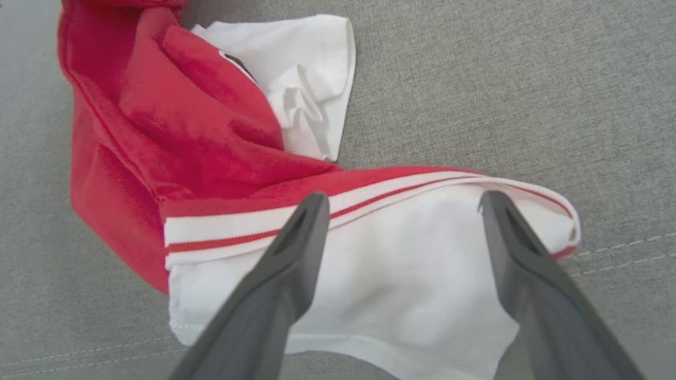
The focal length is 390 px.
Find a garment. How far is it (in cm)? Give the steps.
Position in the image: (192, 184)
Edges: (59, 31), (496, 364)
Span in the image = √((496 − 59)² + (364 − 31)²) = 549 px
True span ≈ 23.0 cm
Distance = focal length × true span / span in the image = 390 × 23.0 / 549 = 16.3 cm
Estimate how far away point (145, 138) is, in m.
0.14
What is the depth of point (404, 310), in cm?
14.1
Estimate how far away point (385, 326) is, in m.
0.15
